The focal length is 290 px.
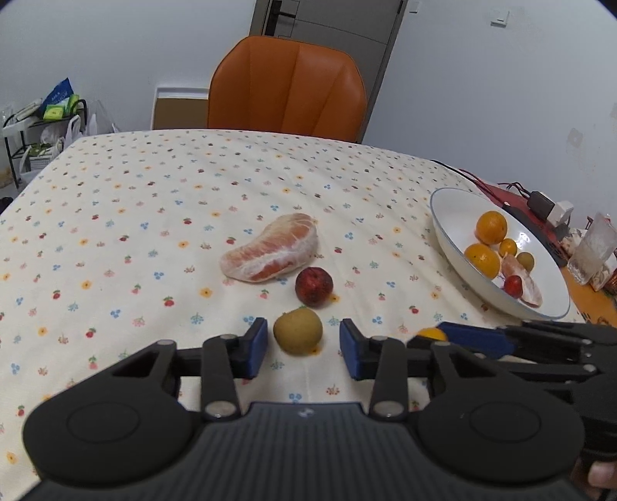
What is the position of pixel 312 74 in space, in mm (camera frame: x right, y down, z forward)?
(25, -581, 776)

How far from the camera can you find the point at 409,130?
1.407 m

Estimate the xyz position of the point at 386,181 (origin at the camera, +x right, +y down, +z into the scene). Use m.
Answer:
(0.112, -0.104, 0.371)

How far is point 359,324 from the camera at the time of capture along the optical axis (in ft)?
0.617

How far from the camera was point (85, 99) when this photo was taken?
1.181 m

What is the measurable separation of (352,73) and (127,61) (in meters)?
1.380

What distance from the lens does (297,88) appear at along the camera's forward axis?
0.805 m

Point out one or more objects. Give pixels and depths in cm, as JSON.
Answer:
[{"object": "kiwi", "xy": [298, 333], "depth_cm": 15.3}, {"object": "pomelo wedge", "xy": [270, 249], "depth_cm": 19.9}, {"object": "counter", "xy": [116, 200], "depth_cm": 22.6}]

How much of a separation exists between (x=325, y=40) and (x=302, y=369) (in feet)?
5.998

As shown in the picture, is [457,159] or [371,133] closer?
[457,159]

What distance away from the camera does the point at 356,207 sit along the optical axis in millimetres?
298

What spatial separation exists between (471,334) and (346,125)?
2.625ft

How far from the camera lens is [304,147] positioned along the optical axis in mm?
403

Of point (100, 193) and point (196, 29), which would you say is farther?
point (196, 29)

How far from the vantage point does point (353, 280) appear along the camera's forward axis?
0.219 meters

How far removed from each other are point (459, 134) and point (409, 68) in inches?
24.24

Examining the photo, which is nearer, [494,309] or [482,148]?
[494,309]

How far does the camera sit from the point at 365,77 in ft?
5.177
